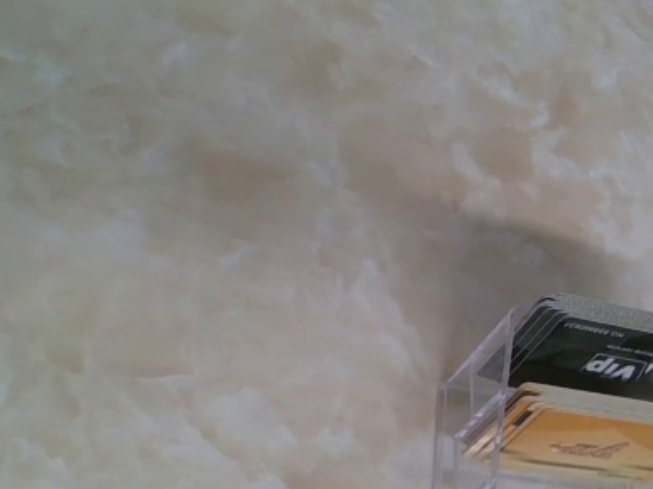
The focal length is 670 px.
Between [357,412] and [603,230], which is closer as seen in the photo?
[357,412]

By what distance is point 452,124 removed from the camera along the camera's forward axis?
365mm

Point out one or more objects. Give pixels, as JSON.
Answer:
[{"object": "clear plastic box", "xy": [577, 466]}]

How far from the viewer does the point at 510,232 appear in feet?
1.15

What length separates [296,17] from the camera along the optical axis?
14.25 inches

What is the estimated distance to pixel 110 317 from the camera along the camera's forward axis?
0.28m

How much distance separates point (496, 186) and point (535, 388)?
0.462 feet

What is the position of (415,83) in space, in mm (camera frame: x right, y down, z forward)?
(49, -87, 367)

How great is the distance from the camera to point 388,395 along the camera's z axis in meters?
0.30

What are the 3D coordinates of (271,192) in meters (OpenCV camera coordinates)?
(-0.025, -0.024, 0.323)

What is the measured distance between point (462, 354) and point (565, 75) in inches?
7.54

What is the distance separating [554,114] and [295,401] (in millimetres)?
228

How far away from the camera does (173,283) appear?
29.6cm

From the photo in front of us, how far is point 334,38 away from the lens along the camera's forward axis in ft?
1.19

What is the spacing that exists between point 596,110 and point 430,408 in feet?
0.70

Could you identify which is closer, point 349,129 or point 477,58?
point 349,129

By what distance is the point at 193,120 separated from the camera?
326mm

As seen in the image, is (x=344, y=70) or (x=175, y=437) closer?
(x=175, y=437)
